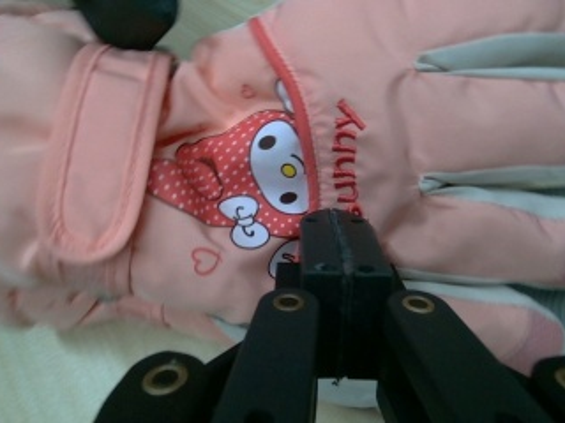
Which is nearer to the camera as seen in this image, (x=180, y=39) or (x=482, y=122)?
(x=482, y=122)

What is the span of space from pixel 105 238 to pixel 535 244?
10.3 centimetres

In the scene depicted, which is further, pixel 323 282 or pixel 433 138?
pixel 433 138

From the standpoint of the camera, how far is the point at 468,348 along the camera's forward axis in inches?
2.15

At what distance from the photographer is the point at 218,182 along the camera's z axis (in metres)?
0.12

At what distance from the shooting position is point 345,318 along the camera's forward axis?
0.236ft

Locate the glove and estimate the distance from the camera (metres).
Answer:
(468, 115), 0.092 metres

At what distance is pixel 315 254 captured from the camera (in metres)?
0.08

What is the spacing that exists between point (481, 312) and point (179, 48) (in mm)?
222

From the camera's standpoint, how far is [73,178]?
0.301 ft

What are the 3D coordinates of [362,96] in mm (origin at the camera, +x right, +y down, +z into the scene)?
(20, -28, 94)

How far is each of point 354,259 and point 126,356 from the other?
11.2 centimetres

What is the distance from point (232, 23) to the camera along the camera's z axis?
0.24m

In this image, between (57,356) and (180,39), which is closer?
(57,356)

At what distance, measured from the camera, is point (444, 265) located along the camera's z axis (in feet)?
0.31

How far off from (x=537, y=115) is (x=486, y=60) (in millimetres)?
18

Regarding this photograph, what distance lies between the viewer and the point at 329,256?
0.08 metres

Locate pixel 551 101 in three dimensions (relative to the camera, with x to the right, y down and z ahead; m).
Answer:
(0.065, -0.027, 0.090)
